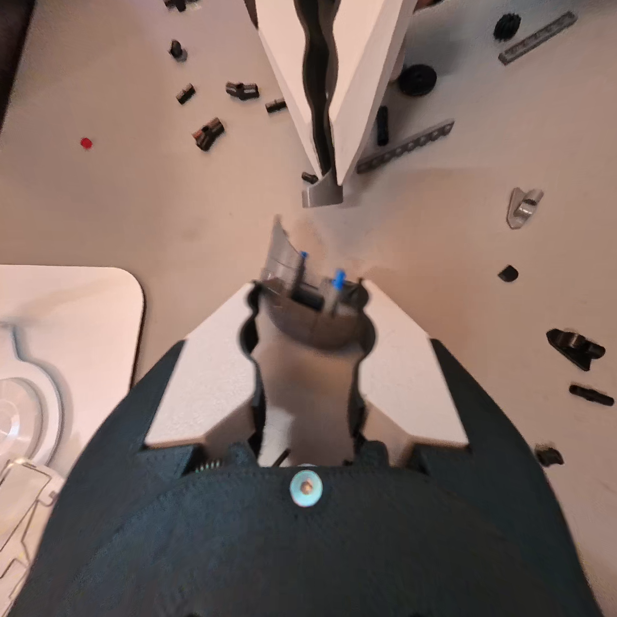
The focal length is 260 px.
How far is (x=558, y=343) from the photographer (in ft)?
0.446

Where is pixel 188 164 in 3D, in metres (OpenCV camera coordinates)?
(-0.091, -0.110, 0.196)

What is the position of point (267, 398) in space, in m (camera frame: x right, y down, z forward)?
(-0.025, 0.056, 0.159)

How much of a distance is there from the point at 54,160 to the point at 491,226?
0.339 metres

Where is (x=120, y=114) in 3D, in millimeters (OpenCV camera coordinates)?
(-156, -161, 215)

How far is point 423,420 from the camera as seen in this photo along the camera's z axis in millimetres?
65

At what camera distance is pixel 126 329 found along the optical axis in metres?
0.179

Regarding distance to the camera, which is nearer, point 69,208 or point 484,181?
point 484,181

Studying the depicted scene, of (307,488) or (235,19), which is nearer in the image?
(307,488)

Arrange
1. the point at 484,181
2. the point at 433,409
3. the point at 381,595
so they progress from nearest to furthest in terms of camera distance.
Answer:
the point at 381,595, the point at 433,409, the point at 484,181

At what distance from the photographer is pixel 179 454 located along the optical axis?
5.8 centimetres

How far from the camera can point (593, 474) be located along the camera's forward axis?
0.127m

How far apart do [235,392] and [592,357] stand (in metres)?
0.175

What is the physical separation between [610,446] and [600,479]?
0.054ft

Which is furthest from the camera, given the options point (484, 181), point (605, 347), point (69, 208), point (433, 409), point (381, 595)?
point (69, 208)

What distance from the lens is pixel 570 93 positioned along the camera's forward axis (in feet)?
0.519

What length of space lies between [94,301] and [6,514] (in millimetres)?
139

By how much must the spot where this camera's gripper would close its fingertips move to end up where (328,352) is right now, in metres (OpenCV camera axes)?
(0.012, 0.042, 0.006)

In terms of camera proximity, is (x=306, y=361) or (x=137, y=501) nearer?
(x=137, y=501)

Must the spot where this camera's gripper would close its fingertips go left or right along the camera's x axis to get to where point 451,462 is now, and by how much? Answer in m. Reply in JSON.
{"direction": "right", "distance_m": 0.031}

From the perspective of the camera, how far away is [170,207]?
0.633 feet

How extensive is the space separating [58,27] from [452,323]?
0.432 m

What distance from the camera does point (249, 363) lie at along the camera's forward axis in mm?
81

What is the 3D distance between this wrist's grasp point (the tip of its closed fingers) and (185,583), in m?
0.128

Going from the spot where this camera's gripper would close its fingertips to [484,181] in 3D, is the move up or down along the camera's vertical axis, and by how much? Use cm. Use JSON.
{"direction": "up", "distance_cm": 6.3}

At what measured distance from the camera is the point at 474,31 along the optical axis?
17.5cm

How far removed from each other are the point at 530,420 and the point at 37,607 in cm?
18.4
